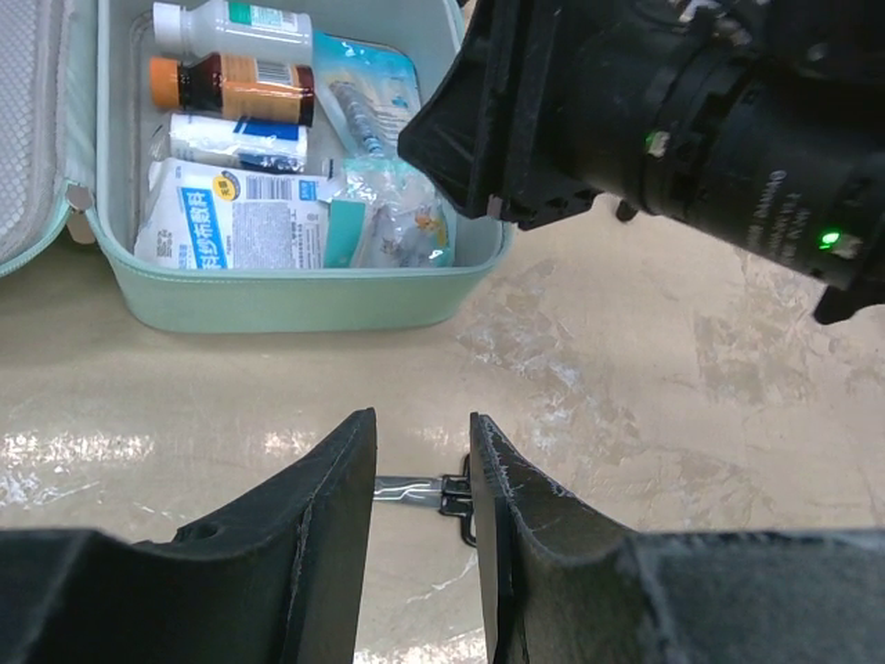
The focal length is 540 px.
After a 60 cm push forward along its pointing axis, is the end effector still shy of the brown bottle at (235, 86)?
1. Yes
2. No
Answer: 2. No
After a 40 cm push forward along its pointing axis, is the end effector still shy of the orange cap?
1. Yes
2. No
Answer: 2. No
After a 20 cm push forward along its pointing axis, is the end effector still shy of the white bottle at (235, 28)?
1. Yes
2. No
Answer: 1. Yes
